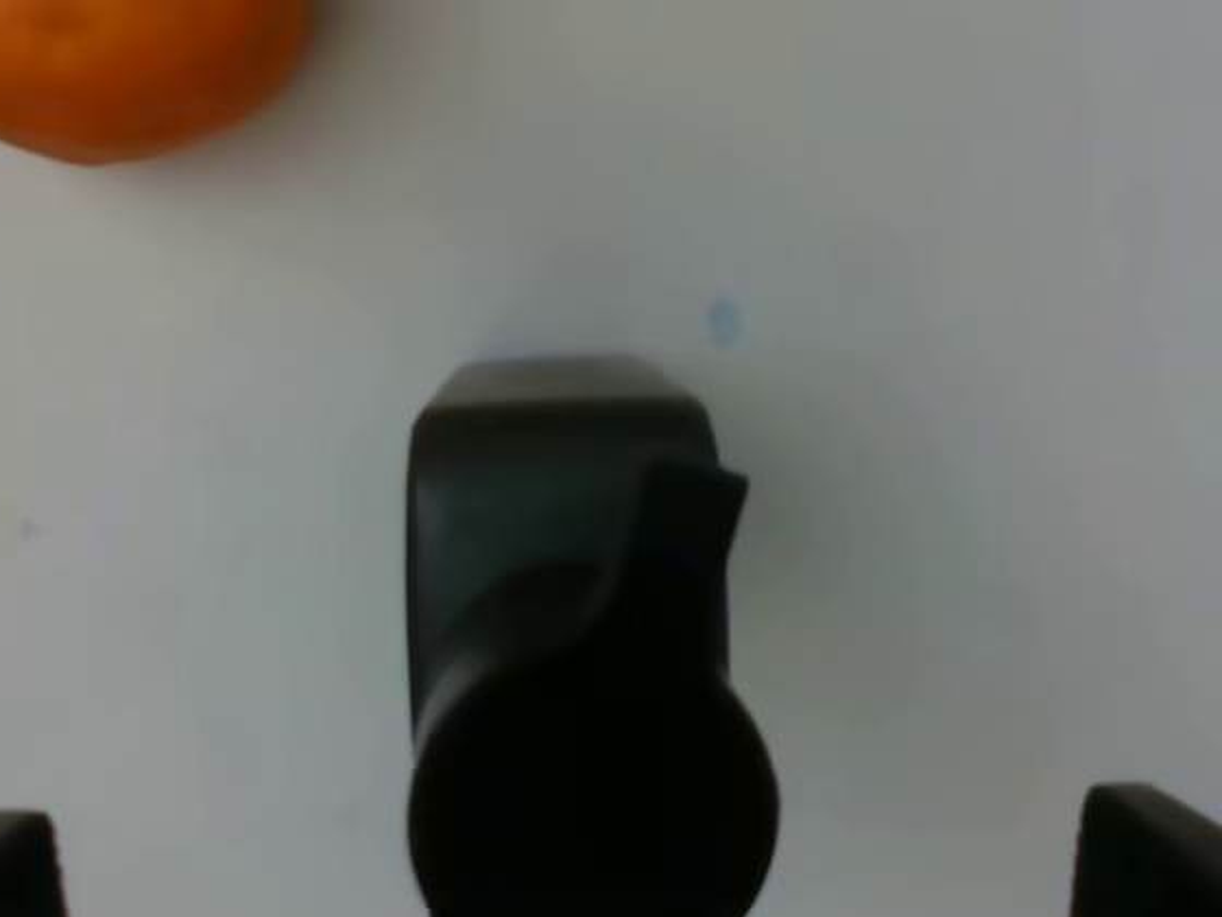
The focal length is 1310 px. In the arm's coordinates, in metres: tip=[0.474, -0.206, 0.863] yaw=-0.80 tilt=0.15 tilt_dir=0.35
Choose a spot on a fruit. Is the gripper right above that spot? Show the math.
Fruit: at (84, 81)
Going straight down, the gripper lands at: (571, 872)
Error right in the image: about -0.058 m
Error up in the image: about 0.075 m
Image right, in the arm's axes = (cos(yaw), sin(yaw)) = (cos(-0.80), sin(-0.80)) = (0.697, -0.717)
Image up, in the arm's axes = (-sin(yaw), cos(yaw)) = (0.717, 0.697)
Move = error right * image right + error up * image up = -0.058 * (0.697, -0.717) + 0.075 * (0.717, 0.697) = (0.013, 0.094) m
Target = tip + move = (0.474, -0.206) + (0.013, 0.094) = (0.487, -0.112) m
Distance to move = sqrt(0.013^2 + 0.094^2) = 0.095 m
Lined up (within 0.02 m)? 0.095 >= 0.02, so no
